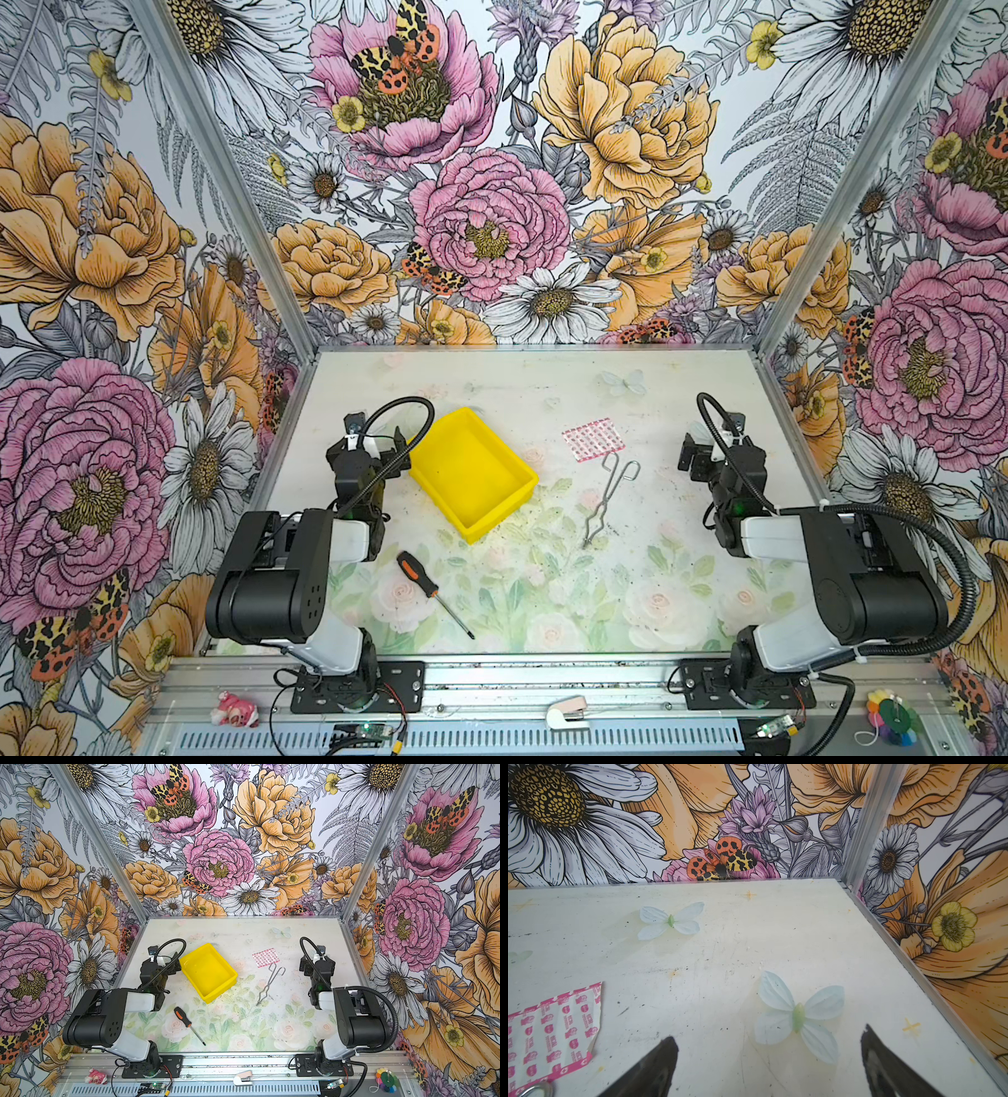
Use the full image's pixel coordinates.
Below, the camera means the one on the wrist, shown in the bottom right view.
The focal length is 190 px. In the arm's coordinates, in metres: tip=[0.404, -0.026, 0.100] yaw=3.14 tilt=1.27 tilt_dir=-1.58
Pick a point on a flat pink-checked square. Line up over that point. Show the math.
Flat pink-checked square: pixel (551, 1024)
Where the gripper would land: (764, 1085)
Gap right in the picture ≈ -0.213 m
Gap up in the picture ≈ 0.048 m
Picture right, in the arm's axes = (cos(yaw), sin(yaw)) = (cos(3.14), sin(3.14)) = (-1.000, 0.002)
Picture up, in the arm's axes = (-sin(yaw), cos(yaw)) = (-0.002, -1.000)
Move = gap right × picture right + gap up × picture up = -0.213 × (-1.000, 0.002) + 0.048 × (-0.002, -1.000) = (0.213, -0.048) m
Target = tip + move = (0.404, -0.026) + (0.213, -0.048) = (0.617, -0.074) m
Distance to move = √(0.213² + (-0.048)²) = 0.218 m
Lined up before the move (within 0.02 m)? 0.218 ≥ 0.02, so no
